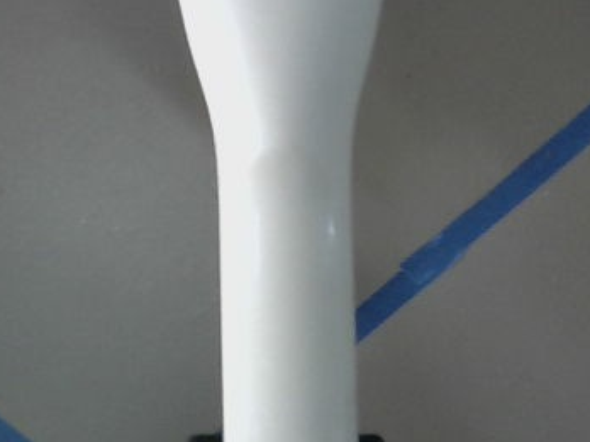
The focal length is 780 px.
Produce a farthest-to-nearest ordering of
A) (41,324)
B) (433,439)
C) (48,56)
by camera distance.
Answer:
(433,439)
(41,324)
(48,56)

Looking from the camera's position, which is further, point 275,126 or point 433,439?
point 433,439

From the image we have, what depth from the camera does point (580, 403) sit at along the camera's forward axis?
0.27m

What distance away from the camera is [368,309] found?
0.26 m

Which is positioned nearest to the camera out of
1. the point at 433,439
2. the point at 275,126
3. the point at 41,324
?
the point at 275,126

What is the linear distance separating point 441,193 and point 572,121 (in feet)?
0.14

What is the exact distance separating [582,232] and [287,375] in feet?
0.51

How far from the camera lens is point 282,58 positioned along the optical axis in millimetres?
124

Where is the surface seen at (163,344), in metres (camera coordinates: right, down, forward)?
(-0.043, 0.040, 0.255)

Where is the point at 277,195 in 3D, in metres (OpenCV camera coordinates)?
(-0.003, -0.004, 0.128)

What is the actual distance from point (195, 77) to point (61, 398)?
0.12 m

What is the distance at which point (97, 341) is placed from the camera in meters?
0.25

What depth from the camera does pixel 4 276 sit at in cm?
24.3

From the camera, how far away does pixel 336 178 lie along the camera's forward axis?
0.13 metres

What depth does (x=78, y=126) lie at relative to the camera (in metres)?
0.23

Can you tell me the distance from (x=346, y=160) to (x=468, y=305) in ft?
0.46

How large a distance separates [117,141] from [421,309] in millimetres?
110

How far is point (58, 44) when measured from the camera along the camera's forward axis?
0.724ft

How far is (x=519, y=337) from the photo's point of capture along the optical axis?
0.864 ft

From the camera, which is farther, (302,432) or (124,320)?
(124,320)

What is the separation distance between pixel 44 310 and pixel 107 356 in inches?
1.00

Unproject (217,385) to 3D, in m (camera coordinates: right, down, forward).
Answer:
(-0.026, 0.055, 0.261)

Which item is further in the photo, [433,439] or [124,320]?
[433,439]
